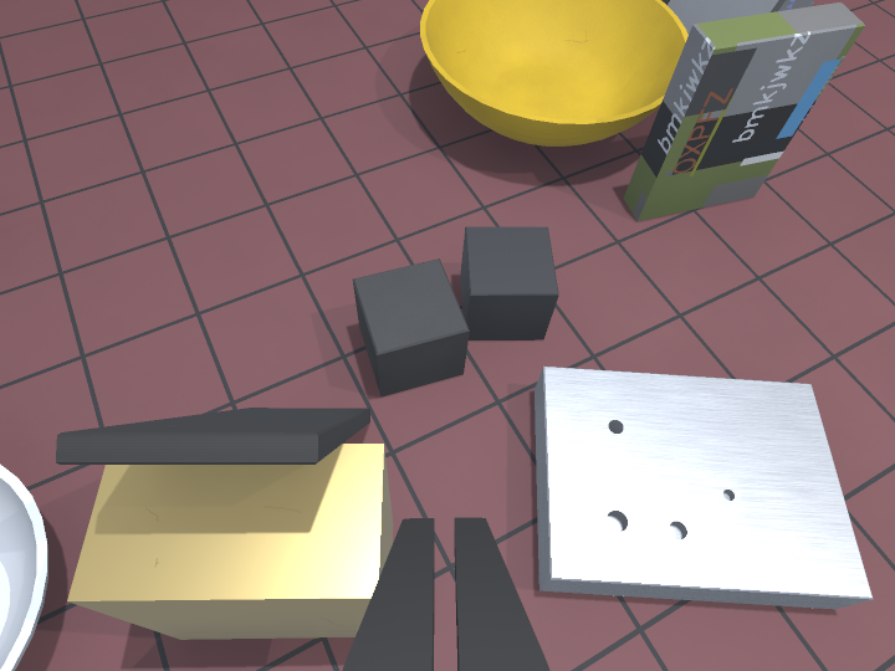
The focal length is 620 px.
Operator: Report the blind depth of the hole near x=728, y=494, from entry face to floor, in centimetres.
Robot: 0.4
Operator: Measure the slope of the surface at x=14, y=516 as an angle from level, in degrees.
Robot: 55
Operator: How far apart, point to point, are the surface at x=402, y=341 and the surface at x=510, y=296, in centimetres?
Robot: 4.8
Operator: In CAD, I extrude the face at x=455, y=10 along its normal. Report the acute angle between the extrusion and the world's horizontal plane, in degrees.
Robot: 29
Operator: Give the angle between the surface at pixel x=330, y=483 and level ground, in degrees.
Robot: 0
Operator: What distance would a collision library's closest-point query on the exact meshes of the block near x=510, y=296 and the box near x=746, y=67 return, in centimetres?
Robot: 6.6
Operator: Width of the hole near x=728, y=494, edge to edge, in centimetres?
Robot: 0.4
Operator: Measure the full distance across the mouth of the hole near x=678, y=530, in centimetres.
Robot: 0.6
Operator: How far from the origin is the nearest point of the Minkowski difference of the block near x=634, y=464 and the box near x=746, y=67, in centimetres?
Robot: 10.0
